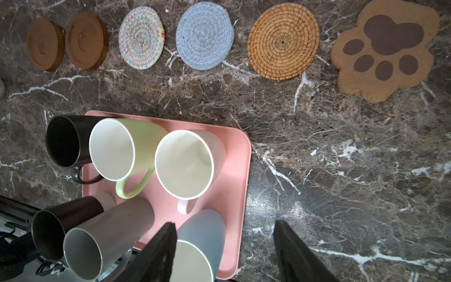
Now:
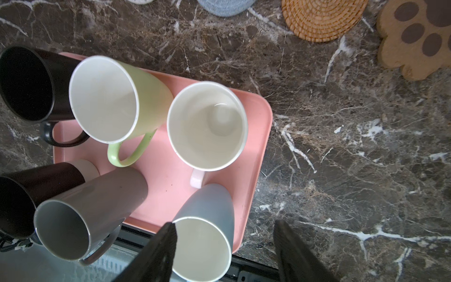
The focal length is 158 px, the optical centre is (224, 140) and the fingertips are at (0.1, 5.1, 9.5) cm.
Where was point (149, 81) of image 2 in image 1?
[146, 128]
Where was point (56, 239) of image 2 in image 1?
[78, 261]
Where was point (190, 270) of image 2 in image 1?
out of view
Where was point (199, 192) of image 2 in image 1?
[193, 218]
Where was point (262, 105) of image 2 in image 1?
[241, 136]
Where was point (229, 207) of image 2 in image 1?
[221, 231]
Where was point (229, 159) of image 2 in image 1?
[203, 189]
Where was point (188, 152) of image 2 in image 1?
[172, 184]
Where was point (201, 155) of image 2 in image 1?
[184, 186]
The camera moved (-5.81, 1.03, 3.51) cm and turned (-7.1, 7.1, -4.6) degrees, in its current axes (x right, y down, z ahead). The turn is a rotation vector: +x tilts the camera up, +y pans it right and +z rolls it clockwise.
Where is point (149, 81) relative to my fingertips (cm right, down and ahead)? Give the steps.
Same point in image 1: (146, 128)
Lens distortion: small
Without the rotation = (146, 128) rotated by (7.1, -7.1, 4.6) degrees = (120, 99)
Shift in x = 120 - 149 = -29 px
Pixels from centre = 120 - 224 = -104 px
Depth = (focal length * move right - pixels from centre * move ahead) / shift = (158 * (-5.81) - (-104) * 3.51) / (-29) = (-917.98 - (-365.04)) / (-29) = -552.94 / (-29) = 19.1 cm
Right of the camera ≈ -9.1 cm
Down from the camera ≈ -6.6 cm
From the fingertips = (right, down, depth) - fingertips = (-9.1, -6.6, 19.1) - (0.1, 5.1, 9.5) = (-9.2, -11.7, 9.6) cm
Between the fingers? no
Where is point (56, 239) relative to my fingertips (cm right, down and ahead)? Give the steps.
Same point in image 1: (78, 261)
Lens distortion: small, but non-square pixels can throw off triangulation
Estimated depth ≈ 20.9 cm
Right of the camera ≈ -22.2 cm
Down from the camera ≈ 12.2 cm
From the fingertips = (right, down, depth) - fingertips = (-22.2, 12.2, 20.9) - (0.1, 5.1, 9.5) = (-22.3, 7.1, 11.4) cm
Between the fingers? no
